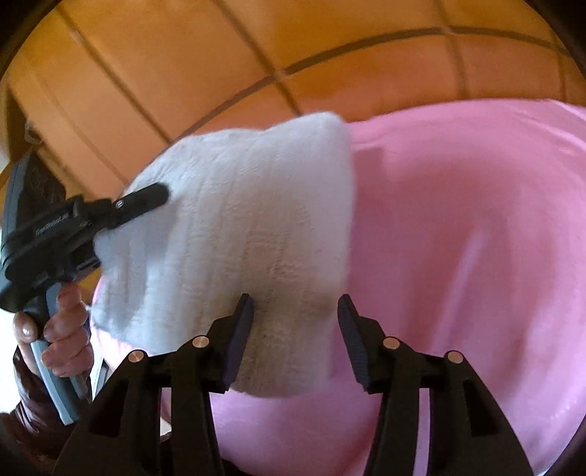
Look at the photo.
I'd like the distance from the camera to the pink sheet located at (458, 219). 180 mm
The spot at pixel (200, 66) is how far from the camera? 351 mm
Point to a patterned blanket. This image doesn't seem to have a patterned blanket in it.
